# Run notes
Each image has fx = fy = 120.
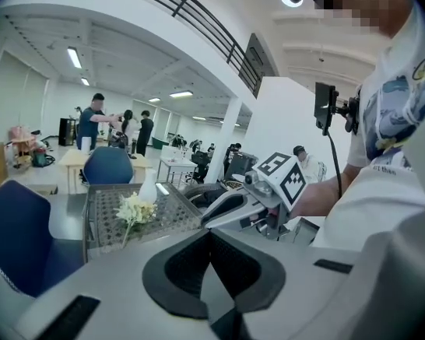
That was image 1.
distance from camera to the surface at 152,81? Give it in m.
3.0

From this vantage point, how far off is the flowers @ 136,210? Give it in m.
0.4

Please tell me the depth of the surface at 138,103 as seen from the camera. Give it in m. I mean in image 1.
4.9

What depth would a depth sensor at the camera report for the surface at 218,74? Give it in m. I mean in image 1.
2.0

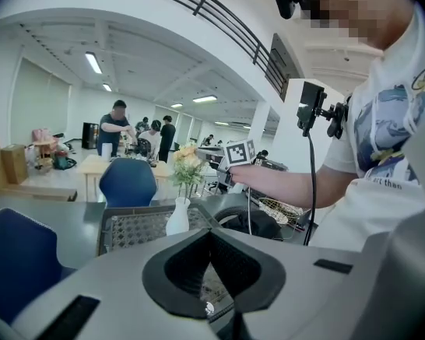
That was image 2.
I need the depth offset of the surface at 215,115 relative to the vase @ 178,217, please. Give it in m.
4.9

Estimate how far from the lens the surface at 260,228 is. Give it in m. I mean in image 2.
0.8

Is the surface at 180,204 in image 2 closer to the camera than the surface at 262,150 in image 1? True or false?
true

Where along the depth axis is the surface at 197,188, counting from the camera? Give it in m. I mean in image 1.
1.2

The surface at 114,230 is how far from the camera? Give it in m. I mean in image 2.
0.4

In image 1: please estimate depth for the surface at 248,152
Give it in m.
3.5

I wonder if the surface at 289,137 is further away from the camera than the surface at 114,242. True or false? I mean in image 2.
true

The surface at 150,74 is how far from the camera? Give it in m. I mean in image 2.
2.7

